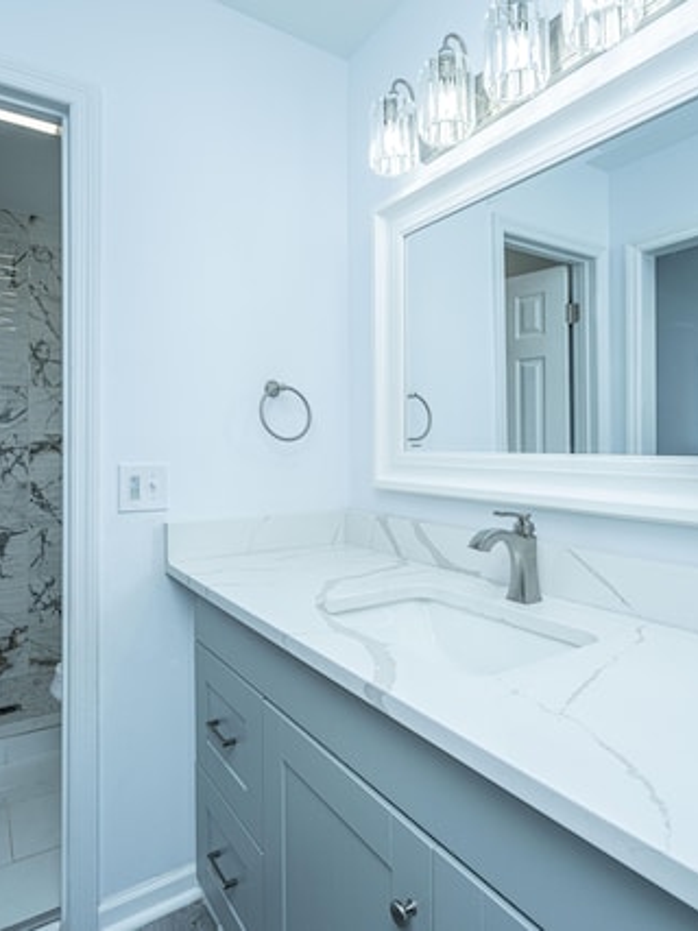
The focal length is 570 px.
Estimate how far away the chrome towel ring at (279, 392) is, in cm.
165.5
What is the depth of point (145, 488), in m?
1.458
